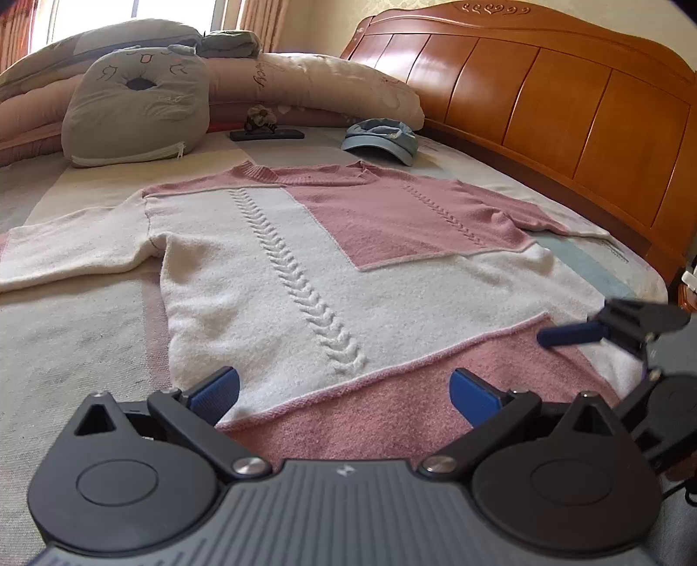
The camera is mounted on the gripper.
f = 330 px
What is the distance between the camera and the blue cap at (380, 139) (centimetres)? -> 60.7 cm
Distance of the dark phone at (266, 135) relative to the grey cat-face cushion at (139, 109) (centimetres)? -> 27.8 cm
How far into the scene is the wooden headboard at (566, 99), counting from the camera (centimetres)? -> 62.6 cm
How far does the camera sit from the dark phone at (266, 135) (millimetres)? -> 614 mm
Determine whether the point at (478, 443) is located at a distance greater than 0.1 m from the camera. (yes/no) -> No
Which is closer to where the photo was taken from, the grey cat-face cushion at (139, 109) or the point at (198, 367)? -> The point at (198, 367)
